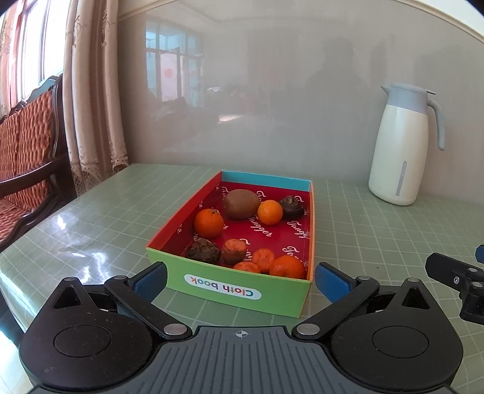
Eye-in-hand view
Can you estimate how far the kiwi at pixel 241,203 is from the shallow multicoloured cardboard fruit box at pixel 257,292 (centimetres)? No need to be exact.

17 centimetres.

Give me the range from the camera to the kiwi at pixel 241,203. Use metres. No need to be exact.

0.35 metres.

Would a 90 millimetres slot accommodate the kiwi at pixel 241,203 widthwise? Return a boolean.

True

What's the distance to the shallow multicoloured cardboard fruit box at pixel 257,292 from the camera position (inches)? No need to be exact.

8 inches.

